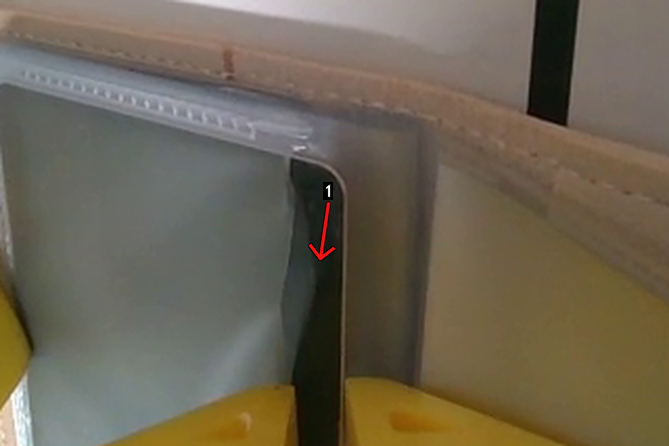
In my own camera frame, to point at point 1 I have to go up.
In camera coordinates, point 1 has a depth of 93 mm.
